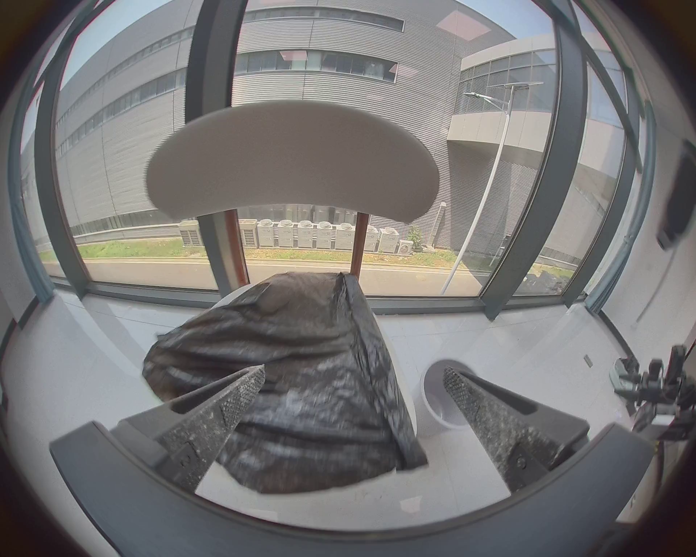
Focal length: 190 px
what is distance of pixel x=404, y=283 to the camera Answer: 0.951 meters
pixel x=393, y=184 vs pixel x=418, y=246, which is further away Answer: Pixel x=418, y=246
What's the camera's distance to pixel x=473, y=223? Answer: 0.775 meters
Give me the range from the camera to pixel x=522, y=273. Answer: 0.800 meters
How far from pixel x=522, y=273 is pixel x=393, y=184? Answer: 1.037 meters
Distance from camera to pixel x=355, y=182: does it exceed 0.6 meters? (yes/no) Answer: No
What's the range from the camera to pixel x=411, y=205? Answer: 0.286 meters
